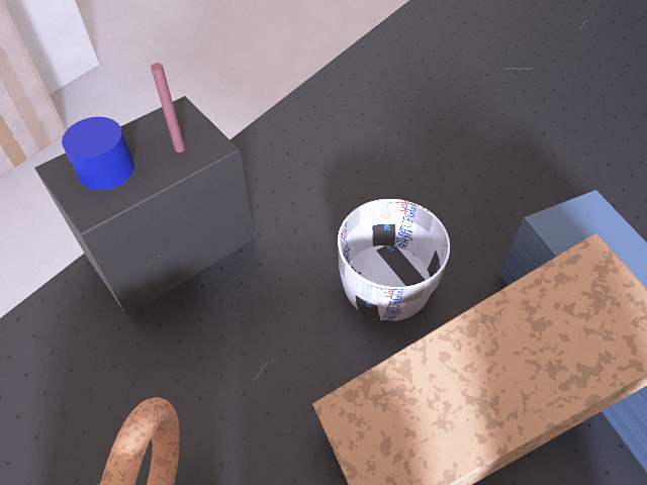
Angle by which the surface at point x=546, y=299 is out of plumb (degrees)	67
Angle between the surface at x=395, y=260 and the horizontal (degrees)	0
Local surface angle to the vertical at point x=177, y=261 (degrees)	0
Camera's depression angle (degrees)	54
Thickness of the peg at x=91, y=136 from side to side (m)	0.023
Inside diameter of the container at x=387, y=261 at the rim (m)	0.048
